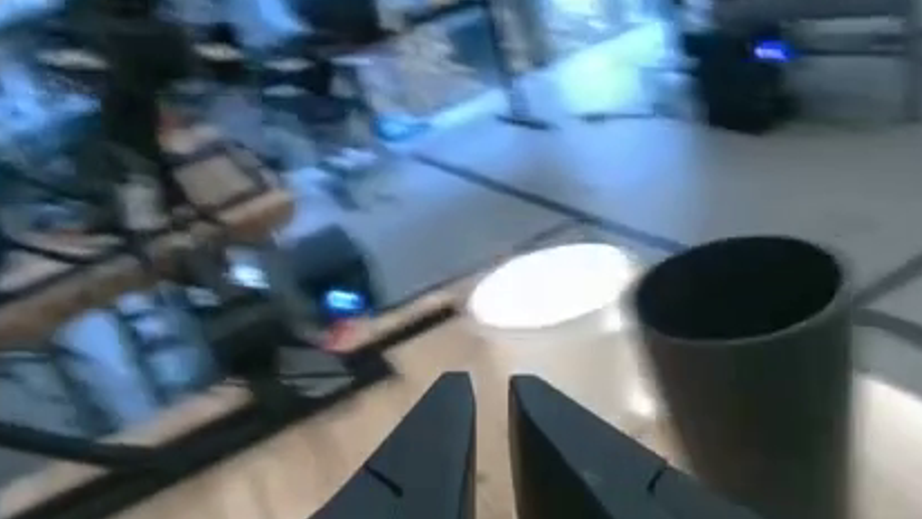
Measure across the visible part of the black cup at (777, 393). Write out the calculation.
True size ~ 6.1 cm
Opposite edges: (663, 397), (849, 391)
Size in pixels = sqrt((849 - 663)**2 + (397 - 391)**2) = 186 px
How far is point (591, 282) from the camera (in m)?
0.38
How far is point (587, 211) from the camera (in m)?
3.19
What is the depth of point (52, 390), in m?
1.76
